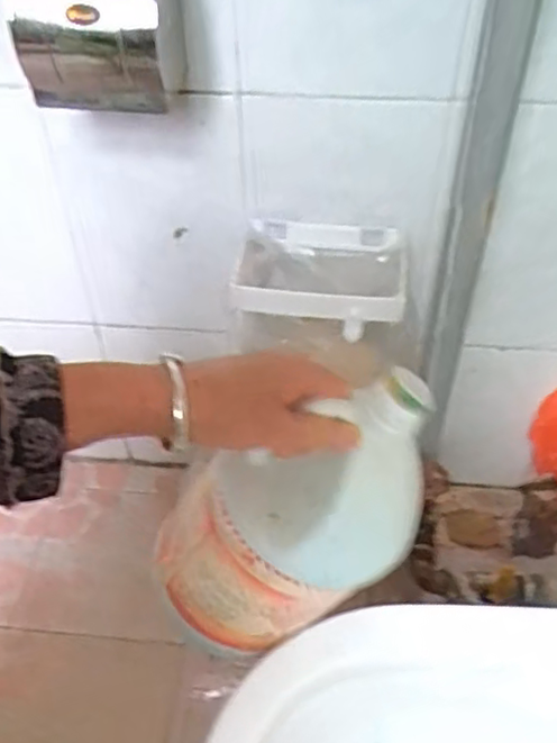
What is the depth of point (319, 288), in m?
0.771
